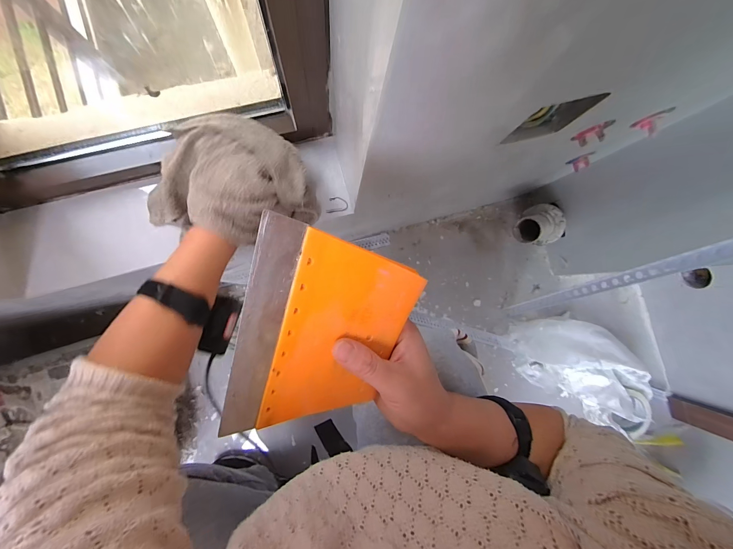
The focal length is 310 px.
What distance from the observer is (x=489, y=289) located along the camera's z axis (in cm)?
77.4

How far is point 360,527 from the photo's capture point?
0.823 feet

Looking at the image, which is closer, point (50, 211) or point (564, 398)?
point (50, 211)

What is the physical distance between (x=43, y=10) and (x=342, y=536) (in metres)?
1.57

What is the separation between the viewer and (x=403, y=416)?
237 millimetres

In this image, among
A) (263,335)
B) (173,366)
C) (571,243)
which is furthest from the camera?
(571,243)

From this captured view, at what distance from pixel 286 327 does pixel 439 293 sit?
600mm

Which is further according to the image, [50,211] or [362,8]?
[362,8]

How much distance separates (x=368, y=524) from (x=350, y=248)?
0.23m

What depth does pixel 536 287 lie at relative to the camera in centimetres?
77.9

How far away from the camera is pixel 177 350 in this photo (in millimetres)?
311

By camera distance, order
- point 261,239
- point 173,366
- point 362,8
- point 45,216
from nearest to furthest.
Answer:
point 261,239, point 173,366, point 45,216, point 362,8

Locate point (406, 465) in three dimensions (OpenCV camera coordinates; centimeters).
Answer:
(3.6, 17.3, 28.1)

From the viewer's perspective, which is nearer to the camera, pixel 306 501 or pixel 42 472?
pixel 42 472

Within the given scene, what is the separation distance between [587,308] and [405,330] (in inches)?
34.43

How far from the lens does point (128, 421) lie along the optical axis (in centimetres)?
23.8

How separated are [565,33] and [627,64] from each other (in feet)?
0.48

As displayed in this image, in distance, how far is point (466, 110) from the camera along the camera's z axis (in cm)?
76.8

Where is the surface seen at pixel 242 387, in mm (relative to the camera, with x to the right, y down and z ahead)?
(-86, 78, 215)

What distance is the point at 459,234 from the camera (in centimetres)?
76.6

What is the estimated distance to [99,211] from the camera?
0.41 m

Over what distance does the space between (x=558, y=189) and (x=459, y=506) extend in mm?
705

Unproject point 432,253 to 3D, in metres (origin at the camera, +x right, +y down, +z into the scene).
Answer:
(0.160, -0.050, 0.755)
